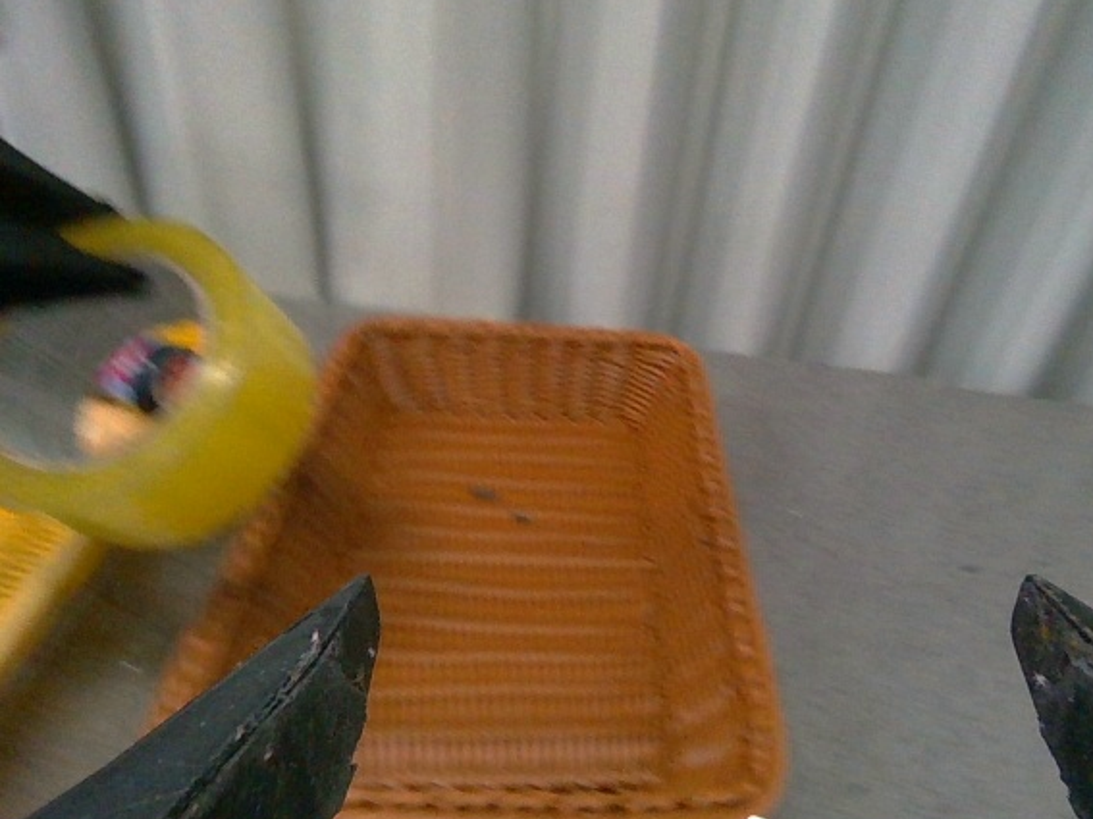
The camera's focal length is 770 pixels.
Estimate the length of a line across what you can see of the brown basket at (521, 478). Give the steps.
True size ≈ 24.3 cm
Edges: (224, 572), (750, 587)
Size in pixels = √((750 − 224)² + (587 − 572)²) = 526 px
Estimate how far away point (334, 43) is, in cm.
55.9
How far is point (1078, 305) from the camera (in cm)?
64.6
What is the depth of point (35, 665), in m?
0.364
